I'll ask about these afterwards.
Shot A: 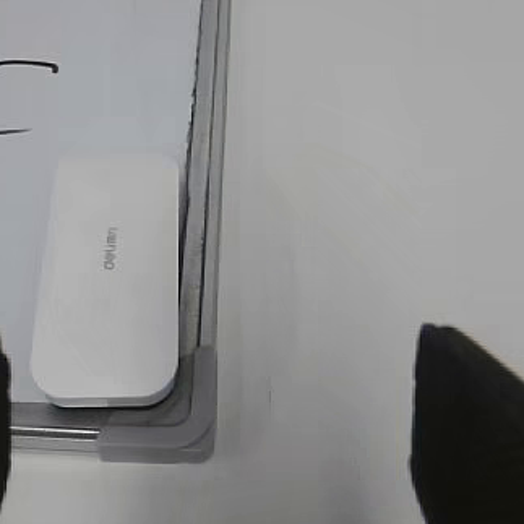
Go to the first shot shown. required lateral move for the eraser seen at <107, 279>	left
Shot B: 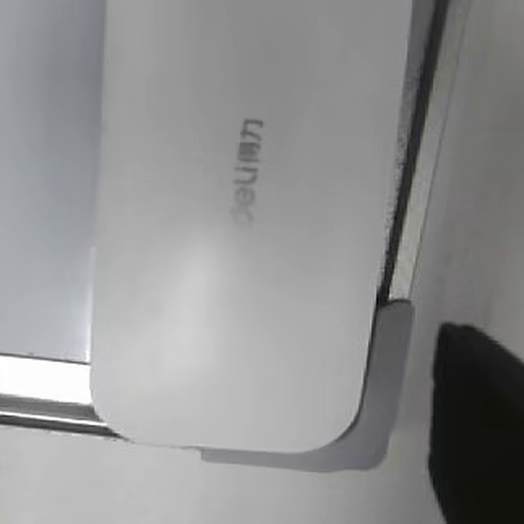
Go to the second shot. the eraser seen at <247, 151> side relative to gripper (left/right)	right
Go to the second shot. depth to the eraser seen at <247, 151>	19.8 centimeters
